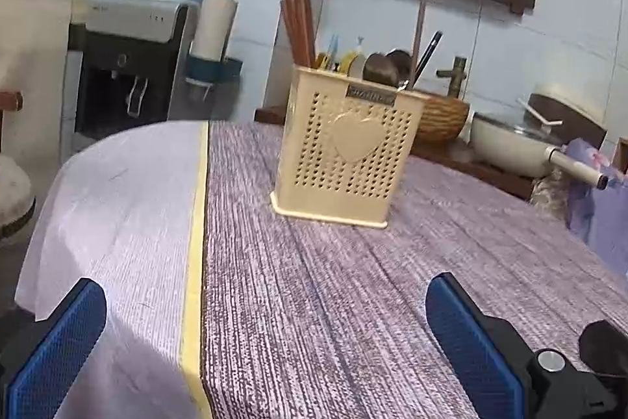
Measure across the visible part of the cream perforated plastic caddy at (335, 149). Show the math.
True size ≈ 13.3 cm
Endpoints: (283, 138), (404, 164)
Size in the image = sqrt((404 - 283)^2 + (164 - 138)^2) = 124 px
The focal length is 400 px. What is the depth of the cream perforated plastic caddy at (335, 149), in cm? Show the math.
Depth = focal length * true size / size in the image = 400 * 13.3 / 124 = 42.9 cm
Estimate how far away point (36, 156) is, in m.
0.992
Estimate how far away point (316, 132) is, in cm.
39.6
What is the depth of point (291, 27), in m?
0.385
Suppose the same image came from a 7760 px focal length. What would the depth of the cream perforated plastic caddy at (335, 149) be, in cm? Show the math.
Depth = focal length * true size / size in the image = 7760 * 13.3 / 124 = 832.3 cm
